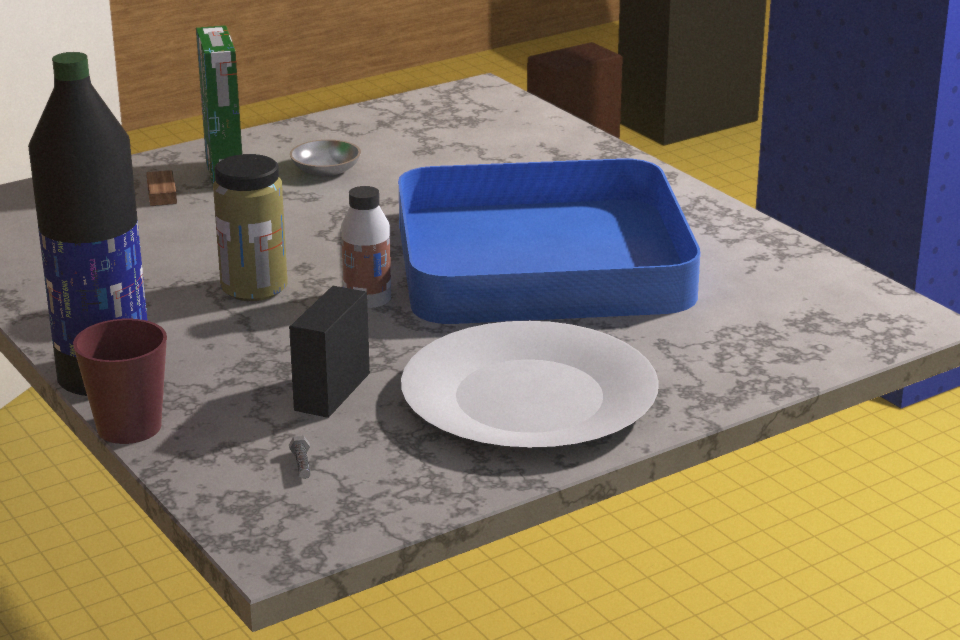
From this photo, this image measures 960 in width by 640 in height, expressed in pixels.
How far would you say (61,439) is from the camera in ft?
10.170

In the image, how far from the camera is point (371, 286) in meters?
1.841

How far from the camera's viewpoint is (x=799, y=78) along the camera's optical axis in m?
3.178

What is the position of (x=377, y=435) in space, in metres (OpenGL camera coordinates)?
(-0.091, -0.102, -1.632)

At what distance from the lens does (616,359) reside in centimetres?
172.6

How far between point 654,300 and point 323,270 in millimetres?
352

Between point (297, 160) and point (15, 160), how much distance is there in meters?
1.088

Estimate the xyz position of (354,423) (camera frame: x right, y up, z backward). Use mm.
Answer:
(-112, -93, -1650)

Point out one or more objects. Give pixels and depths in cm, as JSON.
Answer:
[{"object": "box", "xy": [329, 351], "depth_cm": 163.4}, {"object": "bottle", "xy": [366, 246], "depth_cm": 182.0}]

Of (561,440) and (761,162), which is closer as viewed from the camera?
(561,440)

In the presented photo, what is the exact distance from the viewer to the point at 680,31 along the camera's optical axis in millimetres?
4138

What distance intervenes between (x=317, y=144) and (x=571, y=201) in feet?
1.070

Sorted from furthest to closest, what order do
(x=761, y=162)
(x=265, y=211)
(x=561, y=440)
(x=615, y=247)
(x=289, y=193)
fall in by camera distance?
(x=761, y=162)
(x=289, y=193)
(x=615, y=247)
(x=265, y=211)
(x=561, y=440)

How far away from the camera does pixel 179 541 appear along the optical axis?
1.517 meters

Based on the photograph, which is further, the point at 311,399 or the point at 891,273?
the point at 891,273

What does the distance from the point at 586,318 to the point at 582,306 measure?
0.044 feet

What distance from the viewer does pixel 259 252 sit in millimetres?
1836

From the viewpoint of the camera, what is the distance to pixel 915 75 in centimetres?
294.3
